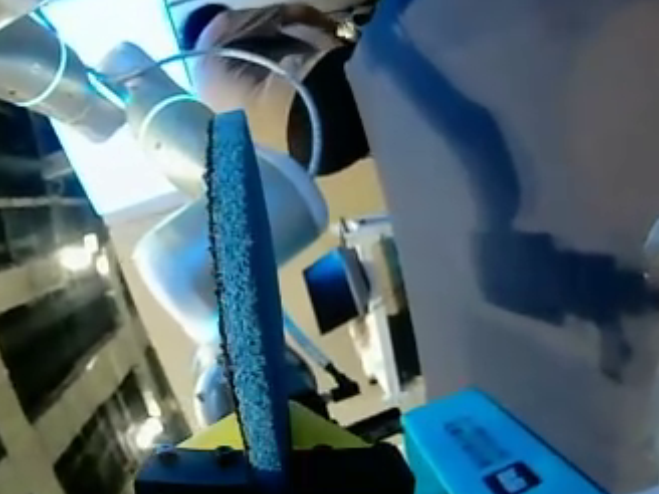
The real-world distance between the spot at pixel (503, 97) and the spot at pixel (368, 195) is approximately 191.5 cm.
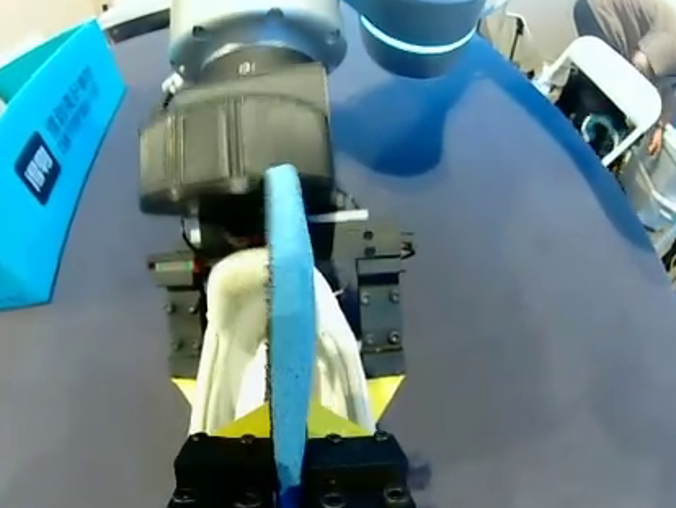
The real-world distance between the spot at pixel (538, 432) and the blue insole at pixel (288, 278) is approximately 22.7 cm.
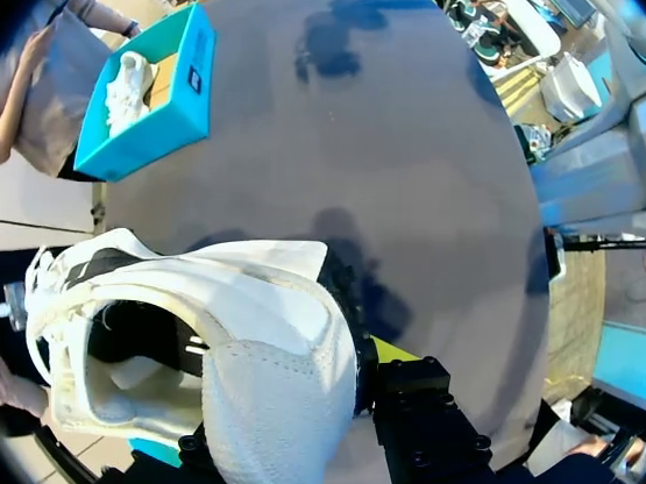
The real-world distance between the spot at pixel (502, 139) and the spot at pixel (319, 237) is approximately 43.3 cm.
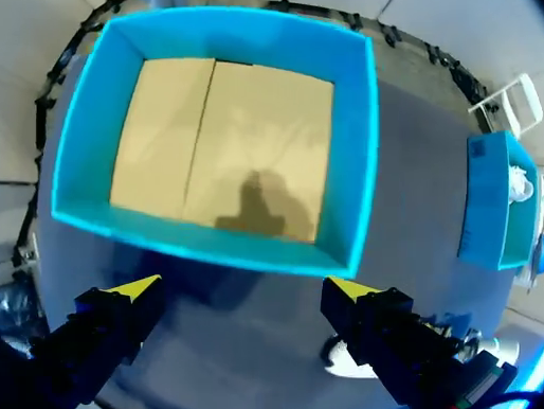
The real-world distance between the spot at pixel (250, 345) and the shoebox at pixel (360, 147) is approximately 37.3 cm.
